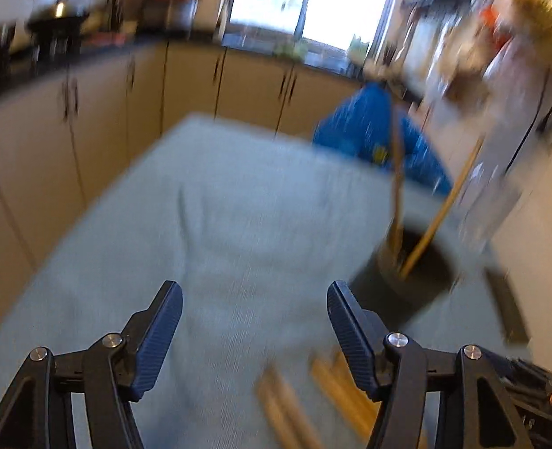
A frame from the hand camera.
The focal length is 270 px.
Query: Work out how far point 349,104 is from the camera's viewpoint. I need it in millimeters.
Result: 689 millimeters
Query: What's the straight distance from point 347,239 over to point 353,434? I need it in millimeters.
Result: 243 millimeters
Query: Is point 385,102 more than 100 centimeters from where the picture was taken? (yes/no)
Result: No
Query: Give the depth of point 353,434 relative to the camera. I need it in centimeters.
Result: 17.3 centimeters
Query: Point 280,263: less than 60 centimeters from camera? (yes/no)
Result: Yes
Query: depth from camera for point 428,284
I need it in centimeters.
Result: 22.3 centimeters
